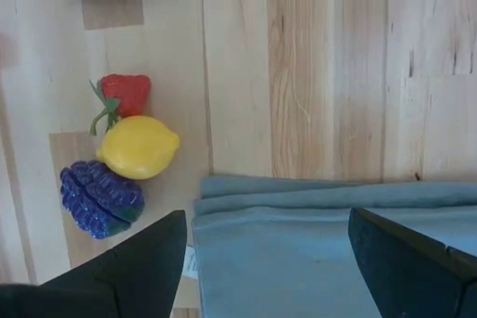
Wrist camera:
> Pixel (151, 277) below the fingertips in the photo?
Yes.
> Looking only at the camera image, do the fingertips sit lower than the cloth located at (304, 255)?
No.
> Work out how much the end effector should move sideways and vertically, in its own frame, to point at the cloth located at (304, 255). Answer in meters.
0.036 meters to the right; 0.081 meters down.
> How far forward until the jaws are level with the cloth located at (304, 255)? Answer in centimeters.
8.6 centimeters.
